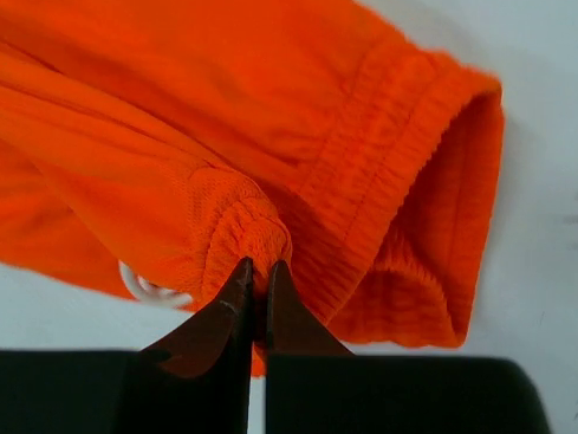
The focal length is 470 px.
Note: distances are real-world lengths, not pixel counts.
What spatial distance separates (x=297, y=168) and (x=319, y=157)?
0.012 metres

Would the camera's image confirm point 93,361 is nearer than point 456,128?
Yes

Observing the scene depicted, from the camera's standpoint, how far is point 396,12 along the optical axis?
22.3 centimetres

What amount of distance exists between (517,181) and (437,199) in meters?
0.040

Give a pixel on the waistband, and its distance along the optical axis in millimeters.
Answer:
[390,167], 192 millimeters

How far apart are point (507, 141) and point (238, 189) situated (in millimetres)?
133

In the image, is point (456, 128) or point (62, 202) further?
point (62, 202)

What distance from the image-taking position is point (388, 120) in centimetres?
19.6

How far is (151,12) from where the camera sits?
0.752 ft

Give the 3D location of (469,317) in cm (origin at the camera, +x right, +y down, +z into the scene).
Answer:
(8.6, 4.8, 22.1)

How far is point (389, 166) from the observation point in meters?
0.192

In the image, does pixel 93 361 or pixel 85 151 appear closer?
pixel 93 361

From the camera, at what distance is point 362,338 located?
23.0 centimetres

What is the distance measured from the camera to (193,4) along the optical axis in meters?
0.228

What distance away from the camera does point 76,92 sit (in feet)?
0.733

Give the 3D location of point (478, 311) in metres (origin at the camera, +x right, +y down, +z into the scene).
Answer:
(0.094, 0.047, 0.232)

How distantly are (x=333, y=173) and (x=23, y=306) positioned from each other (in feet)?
0.740

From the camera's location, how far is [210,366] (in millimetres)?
68
